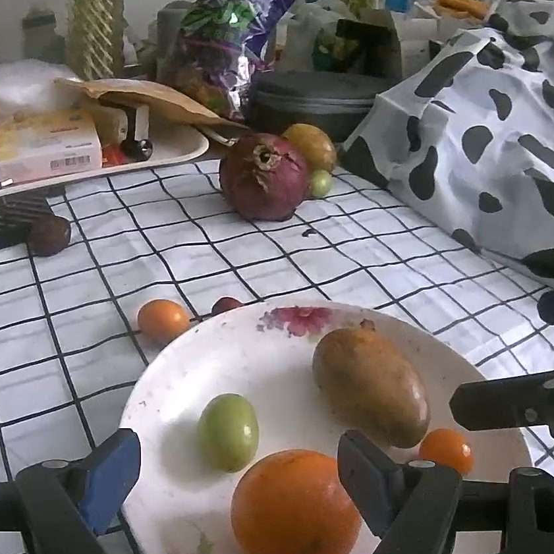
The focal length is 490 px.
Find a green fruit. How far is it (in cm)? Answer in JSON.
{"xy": [227, 431], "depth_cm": 21.7}
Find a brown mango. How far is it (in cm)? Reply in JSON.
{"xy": [366, 381], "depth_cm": 23.7}
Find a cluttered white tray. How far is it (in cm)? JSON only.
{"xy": [176, 142], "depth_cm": 52.5}
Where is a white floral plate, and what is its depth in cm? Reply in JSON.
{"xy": [256, 350], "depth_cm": 27.9}
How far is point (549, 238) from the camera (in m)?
0.385
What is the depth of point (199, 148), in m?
0.503
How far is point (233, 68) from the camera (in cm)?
51.8
